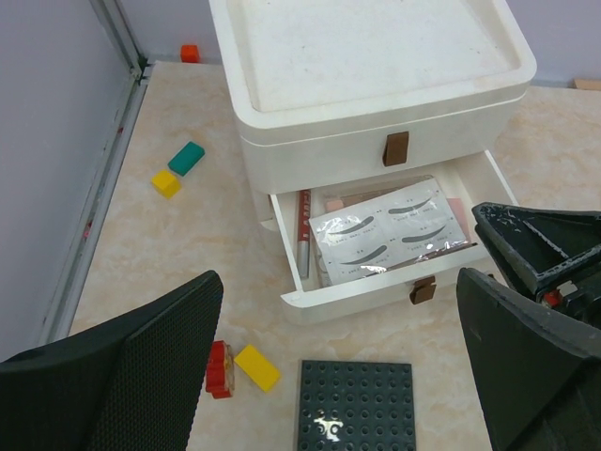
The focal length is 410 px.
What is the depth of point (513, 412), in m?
0.101
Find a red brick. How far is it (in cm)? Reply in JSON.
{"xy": [218, 368], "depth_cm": 40.1}
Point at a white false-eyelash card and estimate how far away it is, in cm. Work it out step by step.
Location: (390, 235)
Edge pixels: (321, 255), (451, 210)
Size in the image = √((451 - 321)² + (255 - 210)²) = 138 px
Actual size ≈ 15.2 cm
Distance from the camera = focal length · actual size / size in the image = 410 · 15.2 / 138 = 45.2 cm
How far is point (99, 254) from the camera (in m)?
0.516
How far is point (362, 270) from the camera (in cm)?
42.3
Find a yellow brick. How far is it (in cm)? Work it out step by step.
Location: (257, 366)
Edge pixels: (240, 350), (274, 384)
Size in the image = √((274 - 240)² + (384 - 350)²) = 48 px
Actual size ≈ 5.3 cm
Distance from the camera = focal length · actual size / size in the image = 410 · 5.3 / 48 = 45.3 cm
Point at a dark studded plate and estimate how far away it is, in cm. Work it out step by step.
Location: (355, 404)
Edge pixels: (299, 405), (413, 405)
Size in the image = 413 - 299 = 114 px
Actual size ≈ 12.7 cm
Distance from the camera = focal length · actual size / size in the image = 410 · 12.7 / 114 = 45.7 cm
